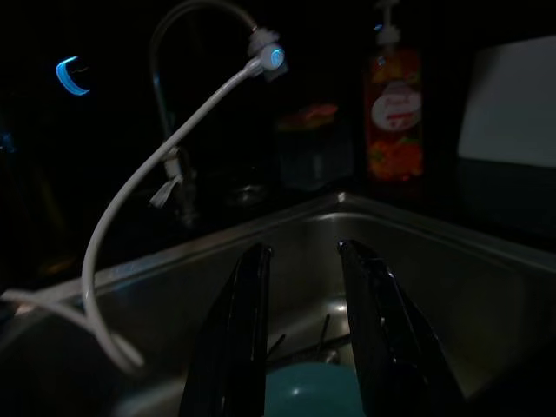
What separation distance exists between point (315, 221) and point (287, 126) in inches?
6.64

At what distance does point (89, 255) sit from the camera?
0.344 metres

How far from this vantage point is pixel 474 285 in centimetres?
41.2

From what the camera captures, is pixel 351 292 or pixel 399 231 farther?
pixel 399 231

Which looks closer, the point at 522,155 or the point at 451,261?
the point at 451,261

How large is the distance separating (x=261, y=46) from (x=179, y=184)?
0.220 m

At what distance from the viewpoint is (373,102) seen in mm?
548

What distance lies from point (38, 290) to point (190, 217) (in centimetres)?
22.1

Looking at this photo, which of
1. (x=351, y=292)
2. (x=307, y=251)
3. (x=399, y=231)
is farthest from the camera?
(x=307, y=251)

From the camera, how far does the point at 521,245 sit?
379mm

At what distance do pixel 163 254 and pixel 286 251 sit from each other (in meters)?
0.191

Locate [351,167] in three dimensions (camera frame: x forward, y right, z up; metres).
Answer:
(0.661, 0.134, 0.073)

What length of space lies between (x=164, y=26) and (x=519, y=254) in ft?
1.613

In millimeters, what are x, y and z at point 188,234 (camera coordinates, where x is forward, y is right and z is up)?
(544, -143, -45)

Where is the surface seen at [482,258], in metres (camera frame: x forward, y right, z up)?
(0.399, 0.231, -0.060)

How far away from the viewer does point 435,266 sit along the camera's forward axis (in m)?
0.461

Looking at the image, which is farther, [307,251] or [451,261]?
[307,251]

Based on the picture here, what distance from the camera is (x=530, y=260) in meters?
0.365

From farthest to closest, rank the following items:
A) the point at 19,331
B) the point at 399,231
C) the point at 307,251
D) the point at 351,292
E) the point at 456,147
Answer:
the point at 456,147 > the point at 307,251 > the point at 399,231 > the point at 19,331 > the point at 351,292

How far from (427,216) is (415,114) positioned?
6.78 inches

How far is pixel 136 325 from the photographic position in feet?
1.610

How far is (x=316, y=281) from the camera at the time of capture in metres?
0.612

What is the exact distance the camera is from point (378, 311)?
0.074 metres
